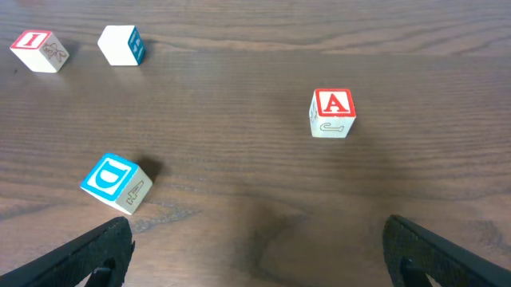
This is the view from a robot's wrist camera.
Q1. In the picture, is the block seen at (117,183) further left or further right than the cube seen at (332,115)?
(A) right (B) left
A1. B

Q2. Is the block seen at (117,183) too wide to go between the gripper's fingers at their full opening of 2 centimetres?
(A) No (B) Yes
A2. B

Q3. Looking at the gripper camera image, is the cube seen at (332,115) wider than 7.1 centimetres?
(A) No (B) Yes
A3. A

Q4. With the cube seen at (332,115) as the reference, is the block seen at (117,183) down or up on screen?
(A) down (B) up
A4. A

